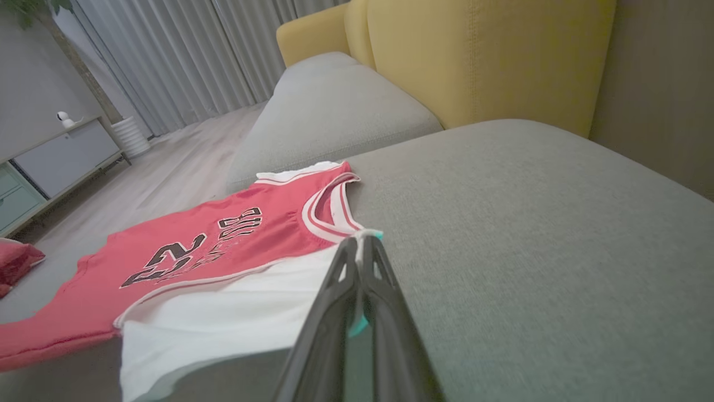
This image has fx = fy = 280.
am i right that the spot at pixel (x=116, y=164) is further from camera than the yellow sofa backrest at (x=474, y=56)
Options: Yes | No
Yes
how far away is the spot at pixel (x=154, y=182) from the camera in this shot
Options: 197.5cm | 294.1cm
197.5cm
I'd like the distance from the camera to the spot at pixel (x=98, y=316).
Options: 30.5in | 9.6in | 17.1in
9.6in
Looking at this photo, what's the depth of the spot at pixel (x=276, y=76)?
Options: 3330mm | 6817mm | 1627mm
3330mm
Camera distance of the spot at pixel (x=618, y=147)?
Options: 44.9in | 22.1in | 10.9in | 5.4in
22.1in
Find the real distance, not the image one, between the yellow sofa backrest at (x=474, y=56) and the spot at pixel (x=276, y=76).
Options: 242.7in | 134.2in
134.2in
